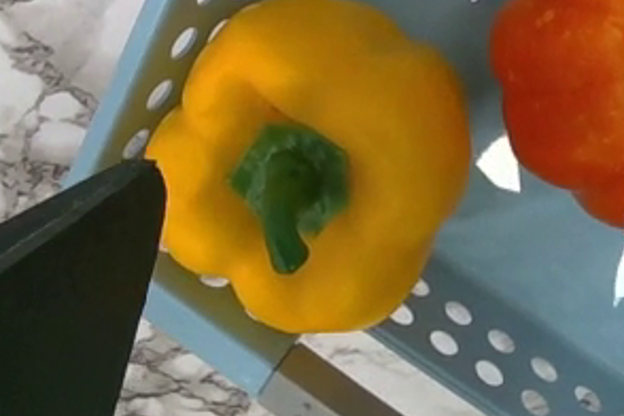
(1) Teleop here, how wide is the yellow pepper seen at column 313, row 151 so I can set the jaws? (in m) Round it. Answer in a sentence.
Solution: The yellow pepper seen at column 313, row 151 measures 0.06m across.
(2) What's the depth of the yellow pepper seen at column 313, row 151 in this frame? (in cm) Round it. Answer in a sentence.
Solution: Along the camera's viewing axis, the yellow pepper seen at column 313, row 151 is 18cm out.
